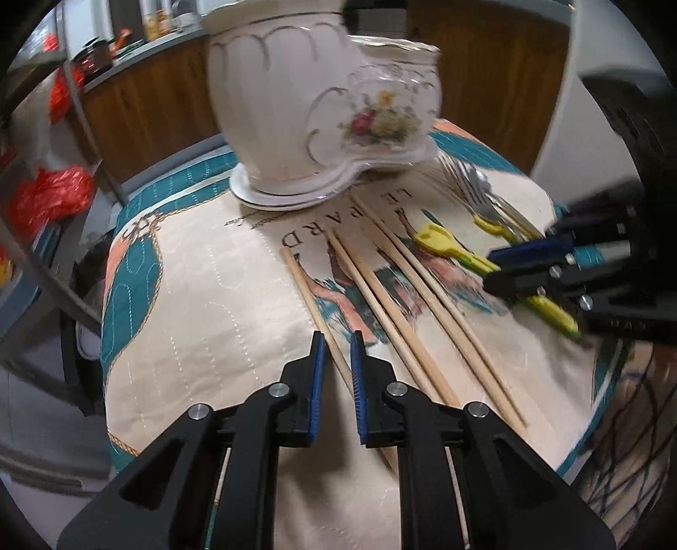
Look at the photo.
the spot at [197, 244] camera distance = 0.170 m
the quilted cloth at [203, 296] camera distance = 0.146 m
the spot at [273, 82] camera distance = 0.097 m
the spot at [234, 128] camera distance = 0.125 m
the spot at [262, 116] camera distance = 0.113 m
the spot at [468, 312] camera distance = 0.135 m
